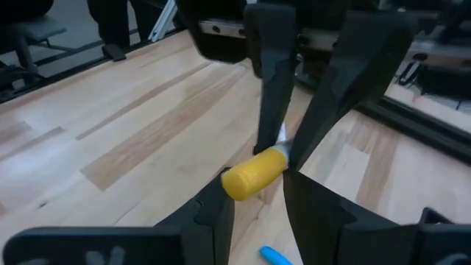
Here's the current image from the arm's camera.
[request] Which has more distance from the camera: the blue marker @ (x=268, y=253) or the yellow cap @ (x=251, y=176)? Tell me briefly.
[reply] the blue marker
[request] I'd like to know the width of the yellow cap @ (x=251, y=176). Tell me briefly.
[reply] 1 cm wide.
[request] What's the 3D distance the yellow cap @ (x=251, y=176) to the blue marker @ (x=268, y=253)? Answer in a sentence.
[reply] It's about 20 cm.
